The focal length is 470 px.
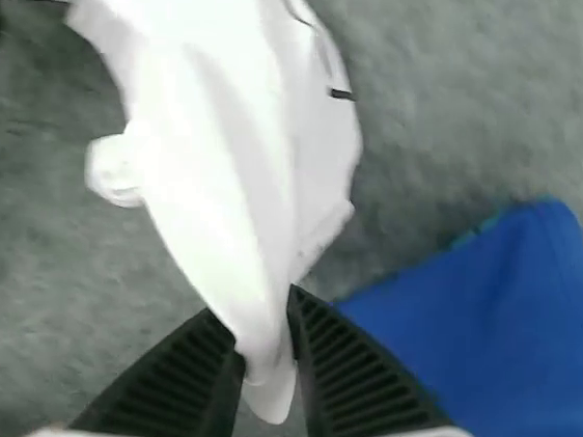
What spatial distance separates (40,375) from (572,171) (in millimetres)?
360

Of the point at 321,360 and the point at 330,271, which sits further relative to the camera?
the point at 330,271

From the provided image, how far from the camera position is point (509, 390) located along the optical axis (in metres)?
0.26

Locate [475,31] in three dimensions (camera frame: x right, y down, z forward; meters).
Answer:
(0.119, -0.120, 0.298)

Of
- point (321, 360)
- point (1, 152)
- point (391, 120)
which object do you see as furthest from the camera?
point (391, 120)

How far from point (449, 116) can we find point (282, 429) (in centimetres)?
22.6

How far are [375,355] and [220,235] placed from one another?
0.153 ft

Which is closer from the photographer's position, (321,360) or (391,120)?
(321,360)

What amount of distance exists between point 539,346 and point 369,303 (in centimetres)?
10.6

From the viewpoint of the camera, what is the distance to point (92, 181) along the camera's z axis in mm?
264

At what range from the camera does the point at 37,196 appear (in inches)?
10.25

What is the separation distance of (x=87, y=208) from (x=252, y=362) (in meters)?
0.19

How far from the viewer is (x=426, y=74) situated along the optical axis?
294 millimetres

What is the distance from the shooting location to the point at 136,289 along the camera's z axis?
10.78 inches

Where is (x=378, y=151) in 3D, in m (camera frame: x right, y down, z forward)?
(0.055, -0.043, 0.293)

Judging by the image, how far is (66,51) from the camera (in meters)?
0.26

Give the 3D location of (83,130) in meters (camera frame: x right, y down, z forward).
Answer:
(-0.114, -0.048, 0.262)

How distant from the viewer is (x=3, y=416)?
0.873ft

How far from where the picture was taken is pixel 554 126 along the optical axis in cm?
31.4

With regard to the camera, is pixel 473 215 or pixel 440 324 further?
pixel 473 215

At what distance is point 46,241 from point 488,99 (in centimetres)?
28.1

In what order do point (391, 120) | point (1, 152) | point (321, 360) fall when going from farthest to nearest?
point (391, 120) → point (1, 152) → point (321, 360)

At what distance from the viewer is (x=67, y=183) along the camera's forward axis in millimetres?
263
